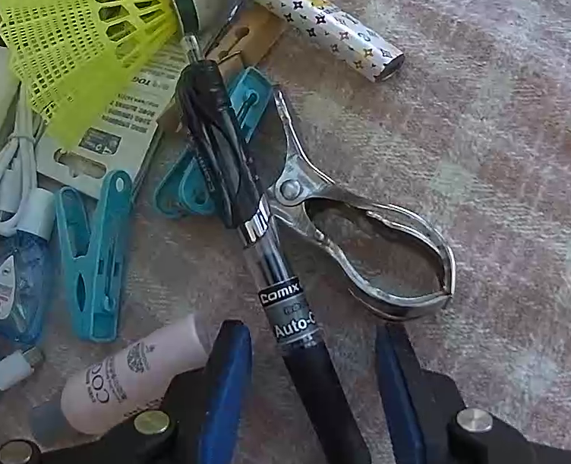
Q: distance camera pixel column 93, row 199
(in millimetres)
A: 157 millimetres
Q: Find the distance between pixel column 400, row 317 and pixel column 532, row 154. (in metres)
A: 0.067 metres
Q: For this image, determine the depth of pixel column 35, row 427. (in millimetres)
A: 129 millimetres
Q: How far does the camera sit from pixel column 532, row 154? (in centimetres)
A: 13.2 centimetres
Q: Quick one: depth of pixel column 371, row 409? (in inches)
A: 4.9 inches
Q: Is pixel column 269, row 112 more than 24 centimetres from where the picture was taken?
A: no
